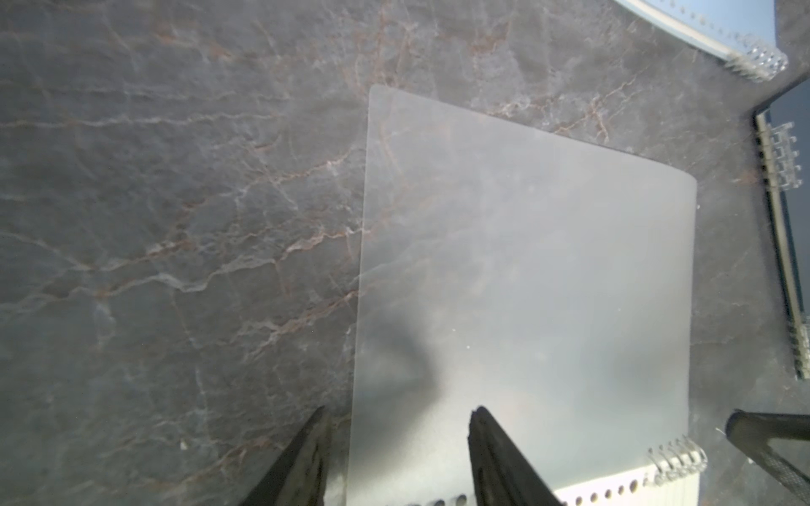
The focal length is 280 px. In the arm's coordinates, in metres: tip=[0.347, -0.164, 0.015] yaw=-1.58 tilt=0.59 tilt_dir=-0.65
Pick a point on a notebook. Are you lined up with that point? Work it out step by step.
Notebook: pixel (524, 301)
Where the gripper would land: (392, 400)
Offset right in the image ≈ 0.063 m
Offset up in the image ≈ 0.032 m
Image right, in the arm's axes = (cos(yaw), sin(yaw)) = (cos(-1.58), sin(-1.58)) = (-0.009, -1.000)
Image up, in the arm's axes = (-sin(yaw), cos(yaw)) = (1.000, -0.009)
Move = offset right * image right + offset up * image up = 0.063 * (-0.009, -1.000) + 0.032 * (1.000, -0.009) = (0.031, -0.063) m
Goal = tip + move = (0.347, -0.164) + (0.031, -0.063) = (0.378, -0.227) m
Distance to move = sqrt(0.031^2 + (-0.063)^2) = 0.070 m
Lined up (within 0.02 m)? 0.070 >= 0.02, so no
